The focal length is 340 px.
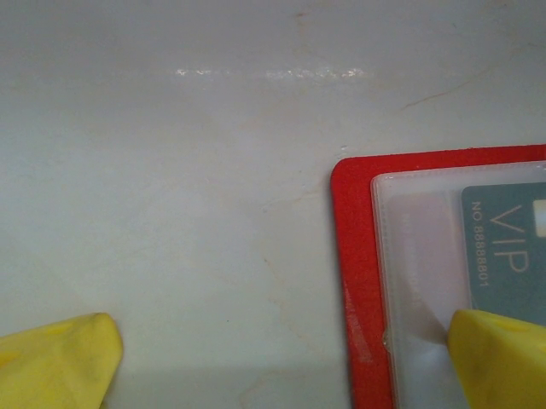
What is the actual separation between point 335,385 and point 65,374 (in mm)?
70

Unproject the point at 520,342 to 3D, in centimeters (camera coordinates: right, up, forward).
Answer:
(5.2, -2.9, 6.9)

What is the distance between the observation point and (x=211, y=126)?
101 millimetres

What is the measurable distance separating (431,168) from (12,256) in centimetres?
12.5

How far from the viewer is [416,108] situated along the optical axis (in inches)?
4.25

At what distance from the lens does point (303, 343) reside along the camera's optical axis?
98 millimetres

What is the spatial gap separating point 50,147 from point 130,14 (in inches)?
1.87

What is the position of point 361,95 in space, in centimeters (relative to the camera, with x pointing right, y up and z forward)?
(2.8, 3.5, 10.7)

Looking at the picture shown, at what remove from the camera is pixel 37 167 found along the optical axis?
0.10 metres

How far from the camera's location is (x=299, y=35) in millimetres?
107

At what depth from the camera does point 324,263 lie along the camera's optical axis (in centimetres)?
10.0

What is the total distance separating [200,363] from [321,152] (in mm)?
71

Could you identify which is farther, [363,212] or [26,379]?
[363,212]

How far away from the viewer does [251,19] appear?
4.17 inches

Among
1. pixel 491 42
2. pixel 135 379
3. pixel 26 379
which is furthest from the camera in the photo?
pixel 491 42

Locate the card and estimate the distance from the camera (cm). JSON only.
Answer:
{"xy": [507, 247], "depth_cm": 10.2}

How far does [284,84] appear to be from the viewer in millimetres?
105

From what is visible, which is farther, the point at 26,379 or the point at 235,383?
the point at 235,383
